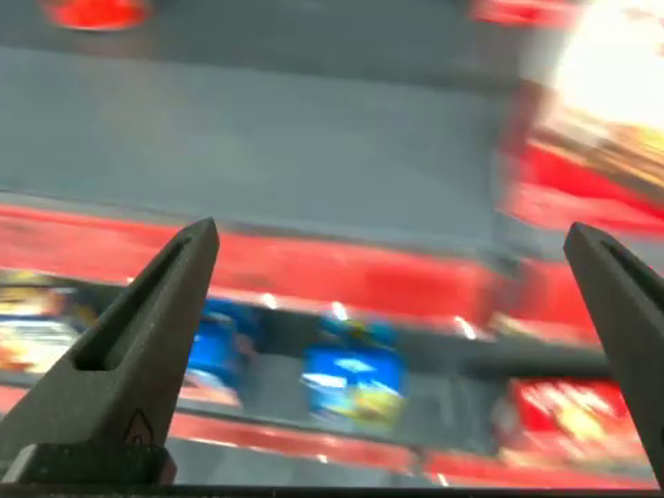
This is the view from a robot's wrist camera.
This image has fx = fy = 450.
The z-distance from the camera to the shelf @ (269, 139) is 0.287 m.
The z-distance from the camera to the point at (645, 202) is 0.209 m.
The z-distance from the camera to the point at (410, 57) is 0.336 m.
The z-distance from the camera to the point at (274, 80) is 0.320 m.
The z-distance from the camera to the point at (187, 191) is 0.261 m.
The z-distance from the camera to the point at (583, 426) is 0.432 m.
